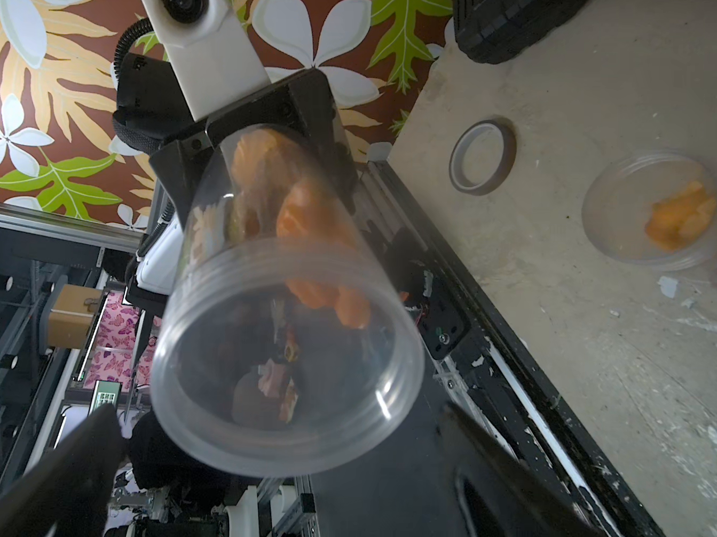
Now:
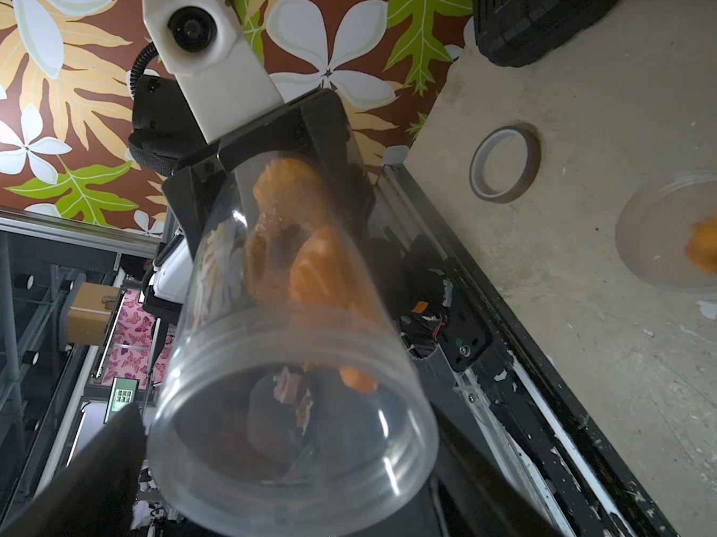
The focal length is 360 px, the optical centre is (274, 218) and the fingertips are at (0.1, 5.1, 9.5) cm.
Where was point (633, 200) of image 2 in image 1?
[598, 180]
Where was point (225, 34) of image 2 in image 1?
[216, 6]
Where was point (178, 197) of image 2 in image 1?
[166, 168]
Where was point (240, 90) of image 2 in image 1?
[229, 67]
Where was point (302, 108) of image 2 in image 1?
[290, 85]
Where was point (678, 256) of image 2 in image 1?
[639, 234]
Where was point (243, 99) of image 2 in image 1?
[231, 77]
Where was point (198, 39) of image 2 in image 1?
[190, 10]
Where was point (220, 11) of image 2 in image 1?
out of view
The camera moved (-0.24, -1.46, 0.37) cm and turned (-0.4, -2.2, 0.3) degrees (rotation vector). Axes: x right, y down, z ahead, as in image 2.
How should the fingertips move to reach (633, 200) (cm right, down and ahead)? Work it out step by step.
Match in image 1: (598, 180)
Lens distortion: small, but non-square pixels can throw off triangulation
Estimated depth ≈ 21.9 cm
Right of the camera ≈ 22.0 cm
Down from the camera ≈ -1.0 cm
Offset = (right, down, depth) − fingertips = (22.0, -1.0, 21.9) − (0.1, 5.1, 9.5) = (21.9, -6.1, 12.4) cm
Is that point where the fingertips would close? no
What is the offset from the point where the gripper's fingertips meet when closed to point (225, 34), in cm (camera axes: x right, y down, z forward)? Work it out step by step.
Match in image 1: (216, 6)
Lens distortion: small, but non-square pixels can throw off triangulation
Estimated depth ≈ 16.2 cm
Right of the camera ≈ -2.2 cm
Down from the camera ≈ -7.7 cm
Offset = (right, down, depth) − fingertips = (-2.2, -7.7, 16.2) − (0.1, 5.1, 9.5) = (-2.3, -12.8, 6.7) cm
Is that point where the fingertips would close? no
